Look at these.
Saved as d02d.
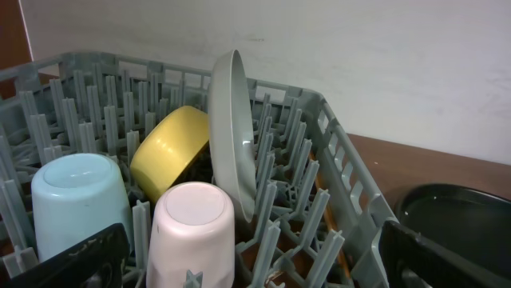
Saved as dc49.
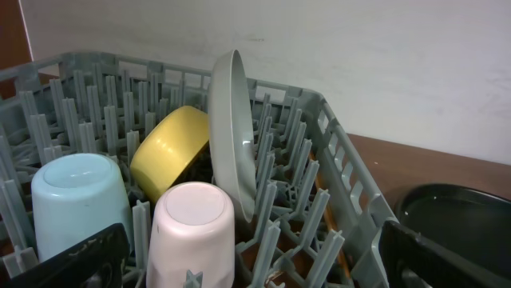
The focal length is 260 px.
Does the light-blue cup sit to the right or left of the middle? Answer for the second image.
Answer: Left.
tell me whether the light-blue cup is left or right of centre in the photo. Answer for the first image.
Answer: Left.
